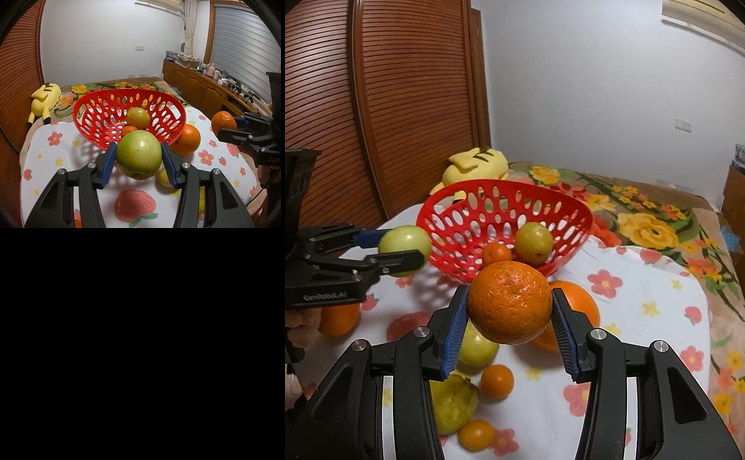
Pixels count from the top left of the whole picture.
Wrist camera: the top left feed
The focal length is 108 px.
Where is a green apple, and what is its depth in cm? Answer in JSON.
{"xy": [138, 155], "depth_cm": 9.5}
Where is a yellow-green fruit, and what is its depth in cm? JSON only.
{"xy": [138, 118], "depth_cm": 28.0}
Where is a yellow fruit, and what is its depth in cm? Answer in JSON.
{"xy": [164, 178], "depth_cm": 17.1}
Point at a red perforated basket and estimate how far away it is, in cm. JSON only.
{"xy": [98, 126], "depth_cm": 27.4}
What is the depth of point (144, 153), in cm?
9.7
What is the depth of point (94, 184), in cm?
6.1
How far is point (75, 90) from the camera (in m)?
1.030
